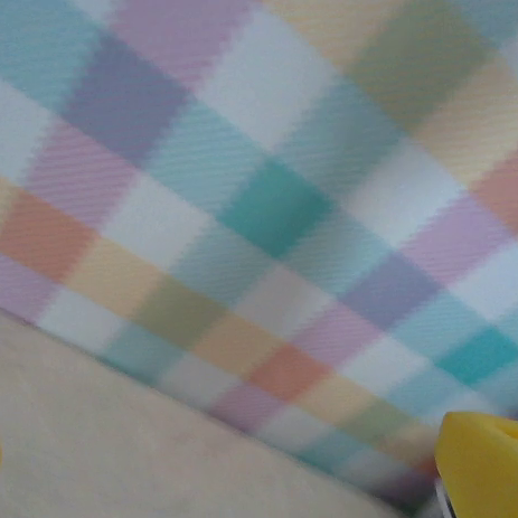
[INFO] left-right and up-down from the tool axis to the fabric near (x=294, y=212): 0.084 meters to the right / 0.071 meters down
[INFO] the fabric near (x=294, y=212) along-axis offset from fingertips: 0.360 meters
